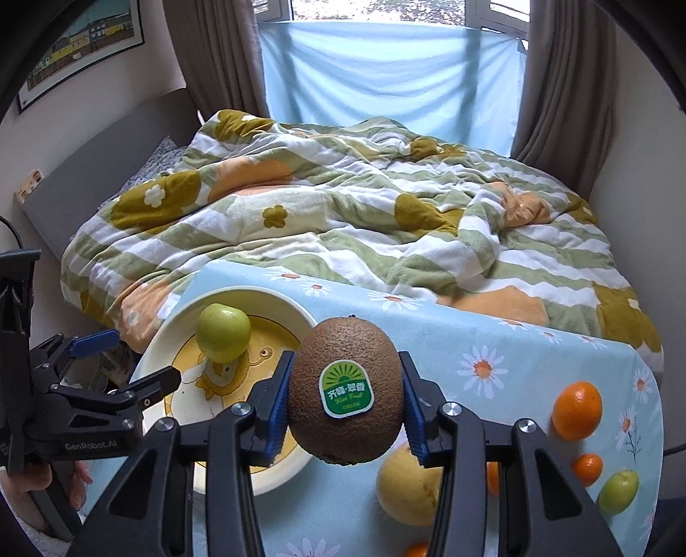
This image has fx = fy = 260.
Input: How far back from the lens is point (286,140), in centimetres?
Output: 68.9
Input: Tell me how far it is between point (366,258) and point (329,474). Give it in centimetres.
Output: 43.1
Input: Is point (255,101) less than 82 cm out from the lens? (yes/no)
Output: no
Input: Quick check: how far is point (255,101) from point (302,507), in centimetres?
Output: 151.8
